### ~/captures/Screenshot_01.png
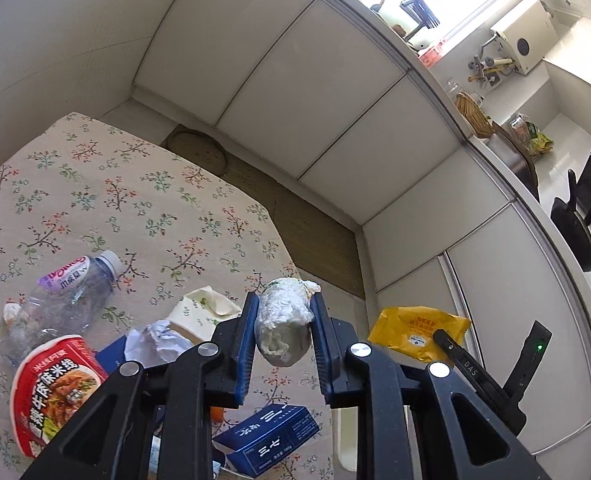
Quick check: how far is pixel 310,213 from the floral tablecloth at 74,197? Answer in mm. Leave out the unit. 975
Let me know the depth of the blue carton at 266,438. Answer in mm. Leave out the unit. 212
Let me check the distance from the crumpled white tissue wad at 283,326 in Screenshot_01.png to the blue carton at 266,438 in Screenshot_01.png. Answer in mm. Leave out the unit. 206
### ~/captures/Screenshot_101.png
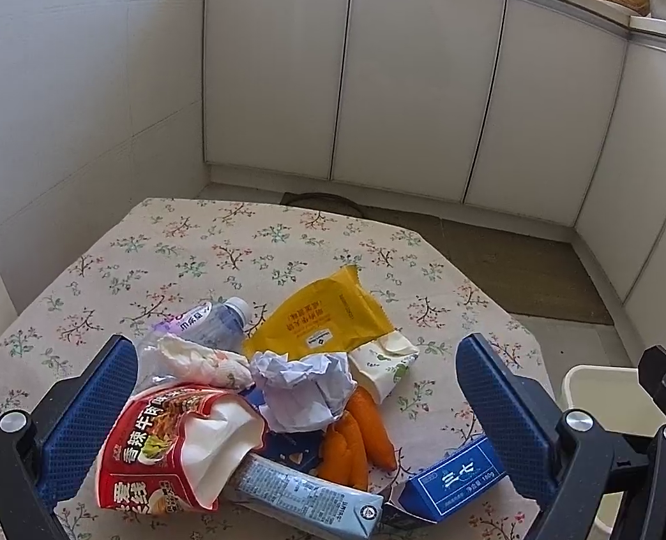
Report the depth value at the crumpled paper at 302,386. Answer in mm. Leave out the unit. 277
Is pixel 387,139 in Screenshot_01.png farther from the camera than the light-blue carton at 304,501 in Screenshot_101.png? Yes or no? Yes
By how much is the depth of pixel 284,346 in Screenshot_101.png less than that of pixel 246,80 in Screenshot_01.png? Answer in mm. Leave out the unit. 413
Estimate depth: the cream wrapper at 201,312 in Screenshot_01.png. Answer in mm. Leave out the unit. 279
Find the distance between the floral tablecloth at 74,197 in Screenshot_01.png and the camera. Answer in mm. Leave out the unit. 252
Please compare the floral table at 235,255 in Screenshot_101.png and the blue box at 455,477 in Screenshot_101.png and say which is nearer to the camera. blue box
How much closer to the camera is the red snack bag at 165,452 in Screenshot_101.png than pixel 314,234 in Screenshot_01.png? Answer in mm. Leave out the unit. 881
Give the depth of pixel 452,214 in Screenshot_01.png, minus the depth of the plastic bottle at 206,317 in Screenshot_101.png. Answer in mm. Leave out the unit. 479
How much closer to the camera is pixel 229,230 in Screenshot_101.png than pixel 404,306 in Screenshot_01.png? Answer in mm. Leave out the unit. 308
